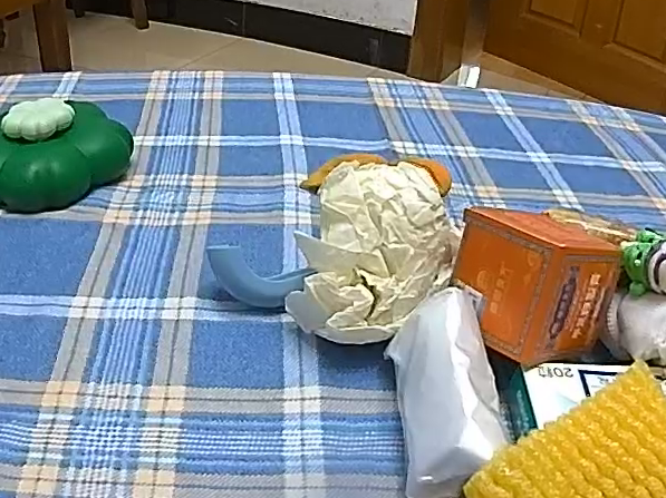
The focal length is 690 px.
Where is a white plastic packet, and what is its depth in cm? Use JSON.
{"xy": [452, 420], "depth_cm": 19.9}
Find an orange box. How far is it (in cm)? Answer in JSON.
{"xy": [538, 274], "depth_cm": 21.8}
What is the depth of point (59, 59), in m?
1.617
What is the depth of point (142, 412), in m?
0.231
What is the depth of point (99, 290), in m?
0.280
